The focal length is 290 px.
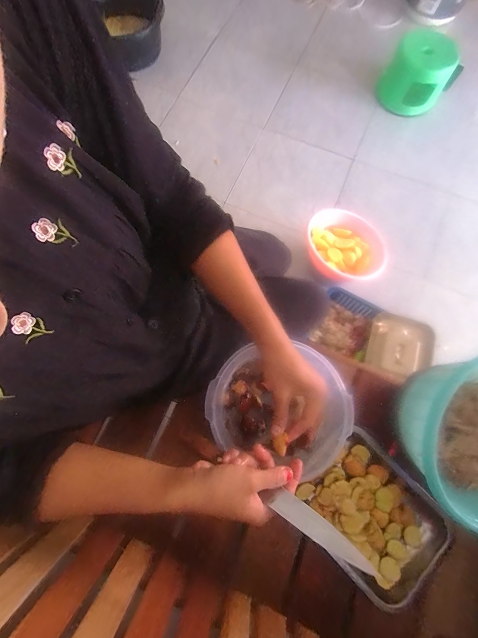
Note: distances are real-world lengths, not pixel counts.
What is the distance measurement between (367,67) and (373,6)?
50.1cm

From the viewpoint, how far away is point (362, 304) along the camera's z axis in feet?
3.096

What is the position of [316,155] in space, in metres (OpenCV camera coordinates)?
(0.319, -0.670, 1.193)

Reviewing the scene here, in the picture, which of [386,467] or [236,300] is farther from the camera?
[386,467]

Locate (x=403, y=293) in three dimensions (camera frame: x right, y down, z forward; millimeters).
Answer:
(592, -93, 1048)

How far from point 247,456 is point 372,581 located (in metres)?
0.343

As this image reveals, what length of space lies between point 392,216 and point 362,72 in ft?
2.505

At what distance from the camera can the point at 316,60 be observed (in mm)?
1359

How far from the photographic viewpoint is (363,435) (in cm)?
52.4

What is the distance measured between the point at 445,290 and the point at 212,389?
1.024 metres

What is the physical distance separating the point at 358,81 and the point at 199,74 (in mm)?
718

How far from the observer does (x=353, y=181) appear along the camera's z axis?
3.794 ft

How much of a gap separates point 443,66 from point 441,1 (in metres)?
0.546

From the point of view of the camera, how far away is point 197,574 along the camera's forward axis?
39.9 centimetres

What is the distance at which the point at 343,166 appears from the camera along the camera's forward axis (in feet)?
3.821

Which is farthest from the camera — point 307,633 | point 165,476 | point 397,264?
point 397,264

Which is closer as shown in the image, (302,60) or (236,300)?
(236,300)

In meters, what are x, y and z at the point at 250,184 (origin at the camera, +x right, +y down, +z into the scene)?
(0.049, -0.551, 1.188)

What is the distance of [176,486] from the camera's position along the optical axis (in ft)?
1.027

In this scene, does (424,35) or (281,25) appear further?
(281,25)

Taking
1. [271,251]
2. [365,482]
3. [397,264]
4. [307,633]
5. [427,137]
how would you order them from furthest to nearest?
1. [427,137]
2. [397,264]
3. [271,251]
4. [365,482]
5. [307,633]

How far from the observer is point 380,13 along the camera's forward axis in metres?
1.495

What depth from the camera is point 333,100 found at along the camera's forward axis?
4.273 ft
